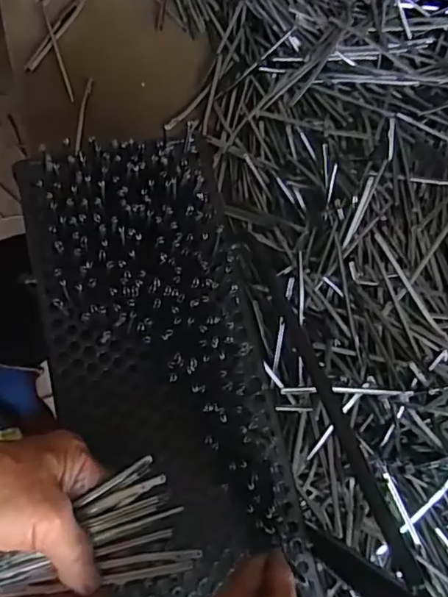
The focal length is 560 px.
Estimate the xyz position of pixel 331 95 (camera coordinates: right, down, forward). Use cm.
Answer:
(10.1, -19.0, 51.0)

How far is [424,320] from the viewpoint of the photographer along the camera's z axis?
435mm

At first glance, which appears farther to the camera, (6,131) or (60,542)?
(6,131)

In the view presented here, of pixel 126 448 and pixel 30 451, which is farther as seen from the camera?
pixel 126 448

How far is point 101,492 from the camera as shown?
0.327 meters

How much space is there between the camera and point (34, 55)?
19.76 inches

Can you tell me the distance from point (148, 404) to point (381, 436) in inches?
7.17

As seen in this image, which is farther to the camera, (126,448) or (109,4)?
(109,4)

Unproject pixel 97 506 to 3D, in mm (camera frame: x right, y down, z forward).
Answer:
(-72, 118, 326)

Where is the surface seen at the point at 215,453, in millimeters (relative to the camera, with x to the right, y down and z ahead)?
(-5, 102, 373)

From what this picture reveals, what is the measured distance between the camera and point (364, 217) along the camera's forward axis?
0.450m

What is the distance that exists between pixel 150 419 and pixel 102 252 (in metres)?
0.114

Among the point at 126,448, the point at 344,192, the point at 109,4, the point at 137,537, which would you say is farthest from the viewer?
the point at 109,4

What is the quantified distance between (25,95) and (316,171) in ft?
2.491

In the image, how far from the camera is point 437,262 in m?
0.453

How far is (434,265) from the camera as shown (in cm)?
45.3

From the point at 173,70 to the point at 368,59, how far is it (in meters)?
0.189

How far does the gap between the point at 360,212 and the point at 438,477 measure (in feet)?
0.682

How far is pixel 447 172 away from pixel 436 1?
0.201 meters

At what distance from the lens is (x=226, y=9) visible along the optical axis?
54.2 centimetres

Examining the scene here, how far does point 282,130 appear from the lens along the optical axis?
0.499 metres

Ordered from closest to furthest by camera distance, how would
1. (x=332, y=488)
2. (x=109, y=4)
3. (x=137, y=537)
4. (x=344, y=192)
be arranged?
(x=137, y=537)
(x=332, y=488)
(x=344, y=192)
(x=109, y=4)

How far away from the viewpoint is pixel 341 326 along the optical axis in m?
0.443
